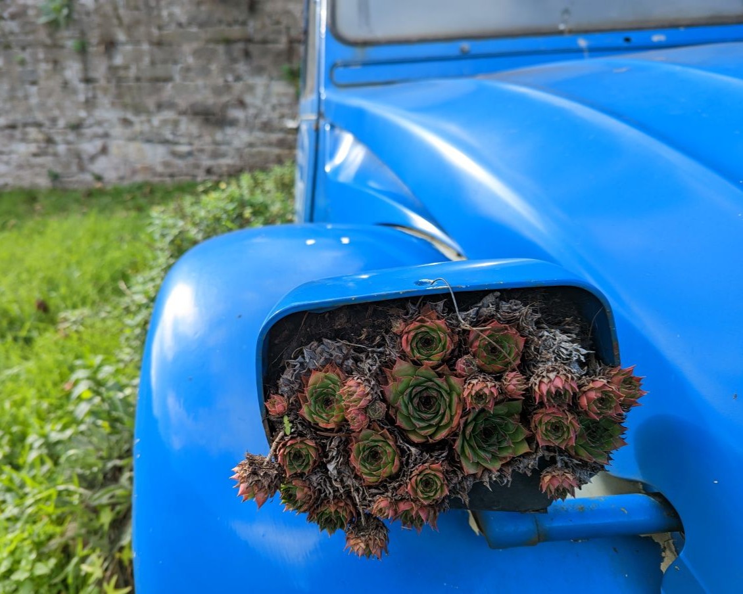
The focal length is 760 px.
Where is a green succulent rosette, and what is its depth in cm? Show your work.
Pixel: (423, 401)
Opposite edges: (392, 368), (452, 432)
Size in the image = sqrt((452 - 392)**2 + (432 - 368)**2) = 88 px
Actual size ~ 4.4 cm
Distance = focal length * actual size / size in the image = 760 * 4.4 / 88 = 38.0 cm
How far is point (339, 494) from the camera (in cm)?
40.0
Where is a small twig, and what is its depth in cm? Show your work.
Pixel: (462, 320)
Opposite edges: (434, 278), (507, 357)
Size in the image = sqrt((507 - 434)**2 + (357 - 278)**2) = 108 px
Actual size ~ 5.7 cm
Distance = focal length * actual size / size in the image = 760 * 5.7 / 108 = 40.1 cm
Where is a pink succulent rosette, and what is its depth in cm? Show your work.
Pixel: (427, 338)
Opposite edges: (417, 317), (439, 363)
Size in the image = sqrt((439 - 417)**2 + (363 - 317)**2) = 51 px
Actual size ~ 2.6 cm
Distance = focal length * actual size / size in the image = 760 * 2.6 / 51 = 38.7 cm
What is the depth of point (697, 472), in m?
0.398
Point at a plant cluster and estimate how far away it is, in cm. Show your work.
Pixel: (437, 417)
Opposite edges: (235, 468), (630, 372)
Size in the image = sqrt((630 - 235)**2 + (468 - 372)**2) = 406 px
Actual size ~ 20.9 cm
Distance = focal length * actual size / size in the image = 760 * 20.9 / 406 = 39.1 cm
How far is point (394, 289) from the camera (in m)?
0.395
